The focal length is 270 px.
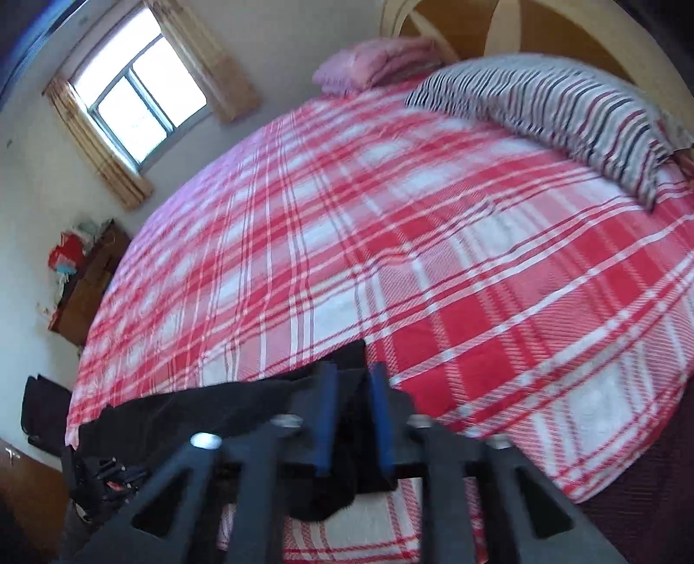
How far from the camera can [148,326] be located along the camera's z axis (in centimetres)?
46.7

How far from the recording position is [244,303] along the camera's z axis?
336 millimetres

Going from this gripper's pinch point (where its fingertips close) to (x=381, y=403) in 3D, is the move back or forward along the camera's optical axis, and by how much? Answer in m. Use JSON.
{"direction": "back", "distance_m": 0.037}

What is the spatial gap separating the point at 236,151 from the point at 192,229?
0.704 metres

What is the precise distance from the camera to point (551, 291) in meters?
0.142

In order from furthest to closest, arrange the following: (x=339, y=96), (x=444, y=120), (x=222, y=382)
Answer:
(x=339, y=96) → (x=444, y=120) → (x=222, y=382)

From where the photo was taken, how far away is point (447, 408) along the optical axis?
13.8 cm

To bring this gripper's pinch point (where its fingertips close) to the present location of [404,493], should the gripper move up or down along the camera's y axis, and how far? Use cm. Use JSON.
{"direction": "down", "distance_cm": 7.5}

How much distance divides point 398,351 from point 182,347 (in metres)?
0.345

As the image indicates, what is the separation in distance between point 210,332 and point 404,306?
0.276 metres

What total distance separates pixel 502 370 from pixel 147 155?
278.2 cm

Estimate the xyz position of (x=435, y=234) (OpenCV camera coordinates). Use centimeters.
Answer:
(8.1, -6.0, 23.7)

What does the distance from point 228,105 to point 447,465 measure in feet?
7.440

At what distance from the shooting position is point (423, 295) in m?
0.201

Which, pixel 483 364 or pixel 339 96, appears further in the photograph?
pixel 339 96

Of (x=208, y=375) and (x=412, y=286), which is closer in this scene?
(x=412, y=286)

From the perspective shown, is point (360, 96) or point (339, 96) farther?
point (339, 96)

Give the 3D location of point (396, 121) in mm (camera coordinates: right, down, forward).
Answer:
(105, -396, 495)

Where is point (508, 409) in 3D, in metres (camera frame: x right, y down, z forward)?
(0.087, 0.060, 0.118)

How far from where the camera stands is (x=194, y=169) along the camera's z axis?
1874 mm

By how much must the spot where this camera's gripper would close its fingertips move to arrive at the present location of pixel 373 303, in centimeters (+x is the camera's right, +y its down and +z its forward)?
(1.8, -3.2, 9.2)

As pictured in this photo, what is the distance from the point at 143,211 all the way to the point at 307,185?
2.535 metres

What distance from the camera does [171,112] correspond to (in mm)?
1470

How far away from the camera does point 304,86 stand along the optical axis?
1597 millimetres

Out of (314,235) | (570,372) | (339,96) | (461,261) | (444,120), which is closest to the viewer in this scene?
(570,372)

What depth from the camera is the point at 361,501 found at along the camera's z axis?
12.5cm

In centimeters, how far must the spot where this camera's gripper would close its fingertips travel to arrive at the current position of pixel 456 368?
6.8
